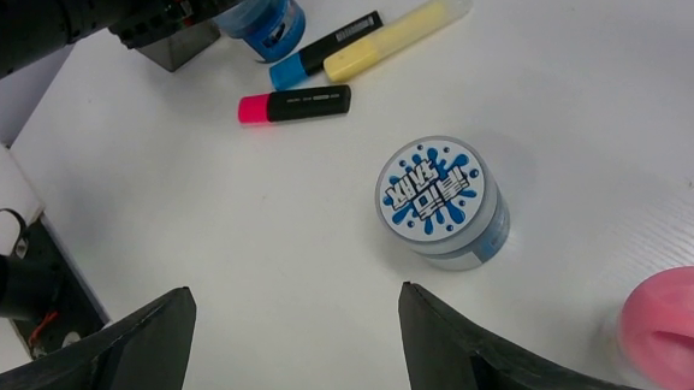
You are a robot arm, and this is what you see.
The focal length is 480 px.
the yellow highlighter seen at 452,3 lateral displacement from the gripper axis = Right by 110 mm
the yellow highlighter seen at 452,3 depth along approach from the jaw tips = 274 mm
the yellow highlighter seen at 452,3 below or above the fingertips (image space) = Above
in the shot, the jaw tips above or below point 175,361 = Above
